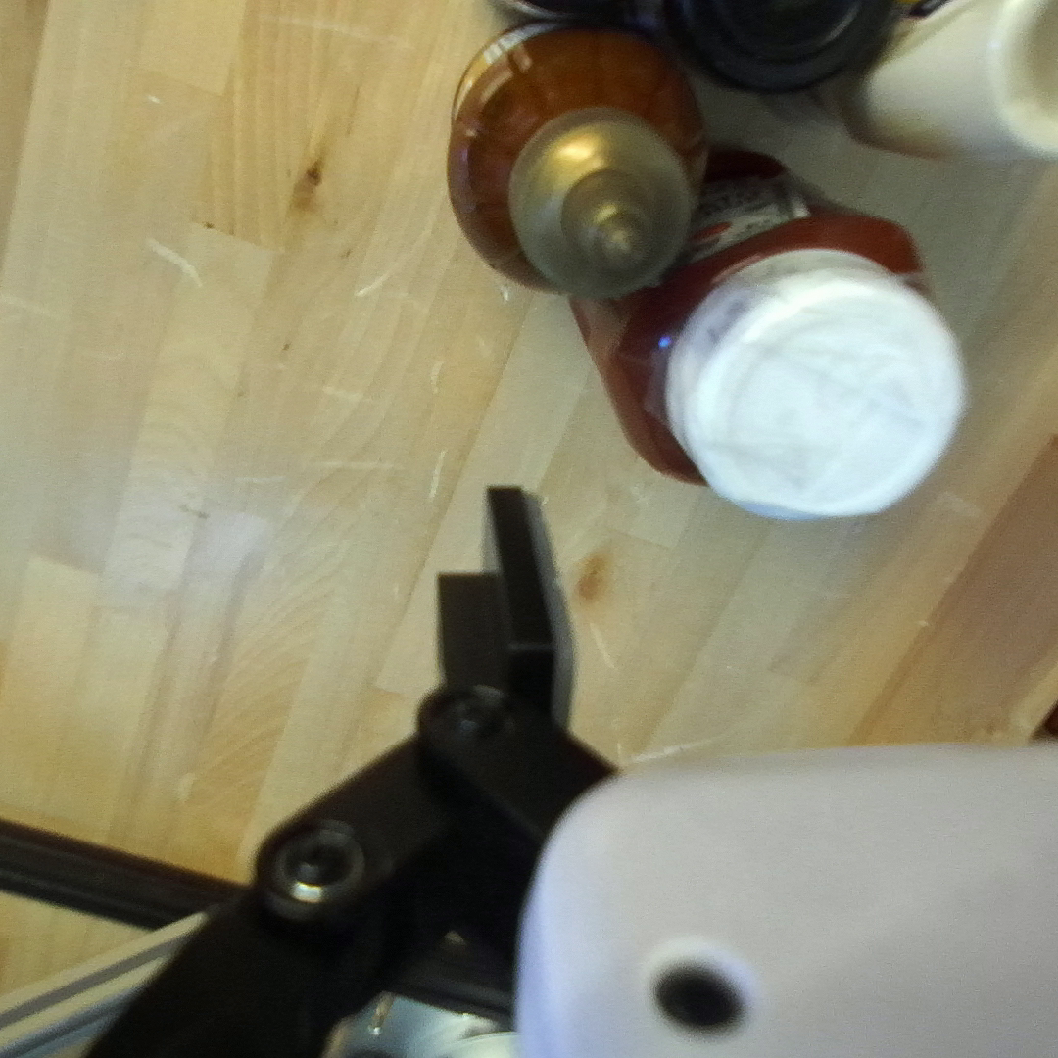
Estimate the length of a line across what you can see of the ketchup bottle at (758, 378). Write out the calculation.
True size ≈ 7.1 cm
Opposite edges: (668, 474), (901, 228)
Size in pixels = sqrt((901 - 668)^2 + (474 - 228)^2) = 339 px
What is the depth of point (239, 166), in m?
0.327
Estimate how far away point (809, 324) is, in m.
0.190
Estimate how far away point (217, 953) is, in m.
0.096
